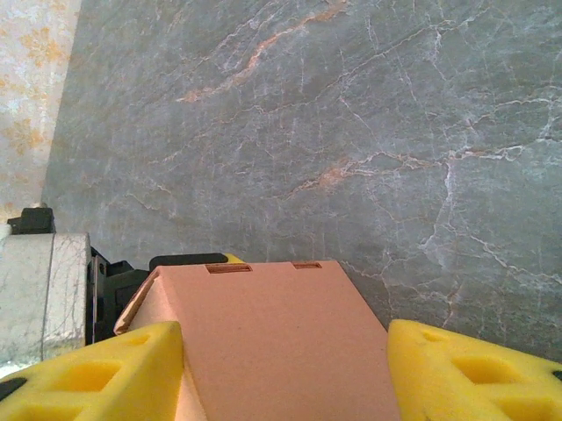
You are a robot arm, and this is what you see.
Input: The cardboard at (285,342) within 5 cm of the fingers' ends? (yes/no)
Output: yes
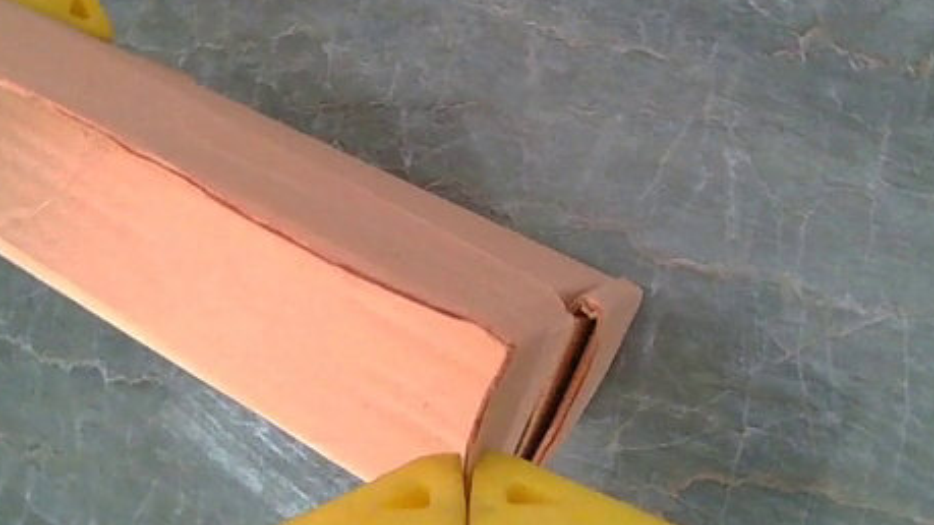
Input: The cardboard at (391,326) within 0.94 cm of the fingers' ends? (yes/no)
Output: no
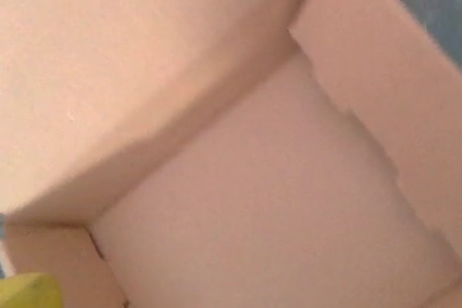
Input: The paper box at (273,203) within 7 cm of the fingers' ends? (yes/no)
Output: no
